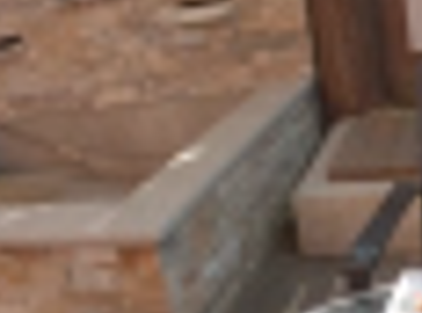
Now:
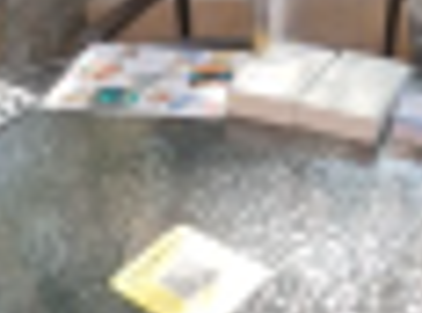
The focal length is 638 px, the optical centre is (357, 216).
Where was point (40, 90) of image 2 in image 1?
out of view
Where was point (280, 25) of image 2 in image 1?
out of view
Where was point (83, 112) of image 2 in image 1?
out of view
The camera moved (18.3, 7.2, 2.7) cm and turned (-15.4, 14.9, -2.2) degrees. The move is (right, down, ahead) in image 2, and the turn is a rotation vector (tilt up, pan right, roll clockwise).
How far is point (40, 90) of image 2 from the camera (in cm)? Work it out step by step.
Match in image 1: out of view, so can't triangulate
Estimated depth ≈ 63.8 cm
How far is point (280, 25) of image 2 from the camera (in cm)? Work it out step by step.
Match in image 1: out of view, so can't triangulate
Estimated depth ≈ 69.5 cm
